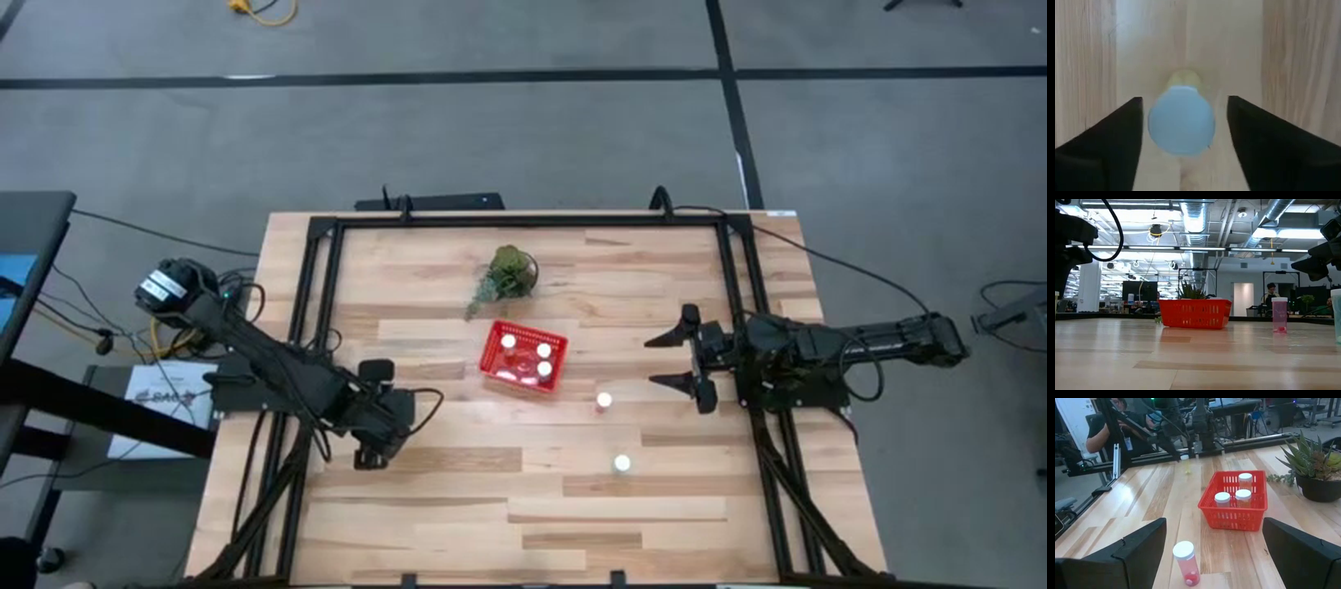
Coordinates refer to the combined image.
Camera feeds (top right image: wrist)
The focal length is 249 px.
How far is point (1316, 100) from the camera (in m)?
0.161
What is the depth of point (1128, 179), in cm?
8.1
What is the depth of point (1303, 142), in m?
0.063
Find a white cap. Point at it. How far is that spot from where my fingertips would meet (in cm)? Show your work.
Where the fingertips would meet: at (1188, 108), depth ≈ 11.0 cm
White cap: at (1182, 121), depth ≈ 9.8 cm
Forward = object depth − fingertip depth = 9.8 − 11.0 = -1.2 cm
Right of the fingertips ≈ -0.4 cm
Down from the fingertips ≈ 0.3 cm
Total distance = √(forward² + right² + down²) = √((-1.2)² + (-0.4)² + 0.3²) = 1.3 cm
